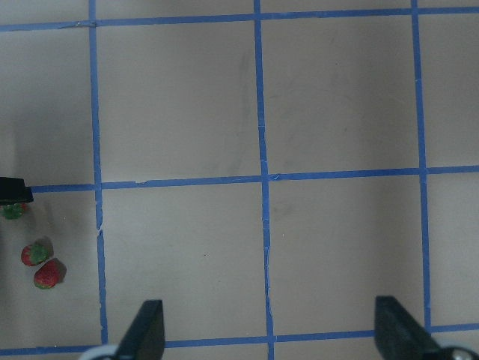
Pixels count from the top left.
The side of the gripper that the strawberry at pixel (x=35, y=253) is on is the left.
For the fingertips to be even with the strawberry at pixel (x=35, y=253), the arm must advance 31 centimeters.
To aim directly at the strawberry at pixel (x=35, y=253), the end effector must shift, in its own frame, down.
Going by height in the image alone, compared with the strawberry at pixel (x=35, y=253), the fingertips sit lower.
